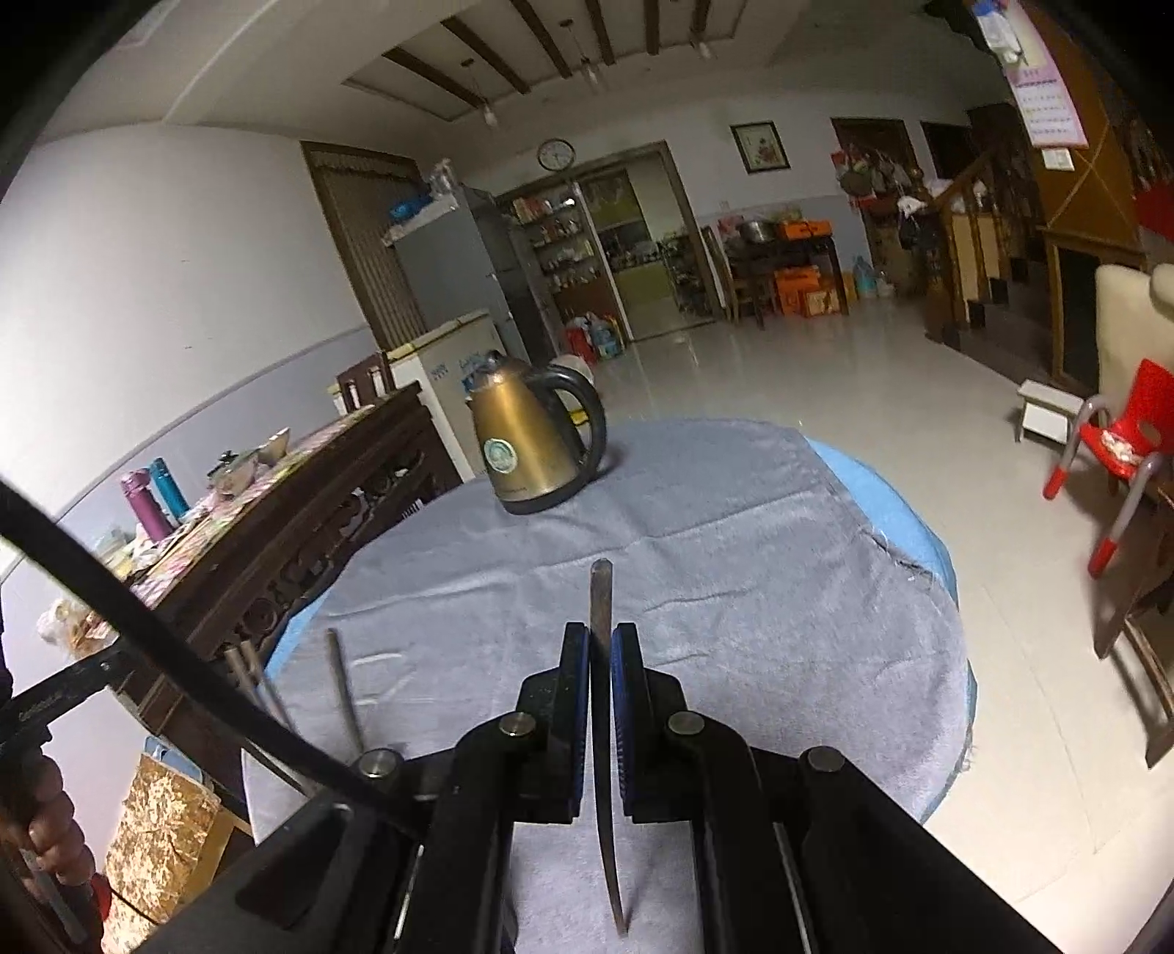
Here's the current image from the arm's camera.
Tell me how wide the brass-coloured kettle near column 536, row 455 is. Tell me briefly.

I'd put it at 185 millimetres.

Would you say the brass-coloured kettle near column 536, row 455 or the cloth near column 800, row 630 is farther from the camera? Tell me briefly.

The more distant is the brass-coloured kettle.

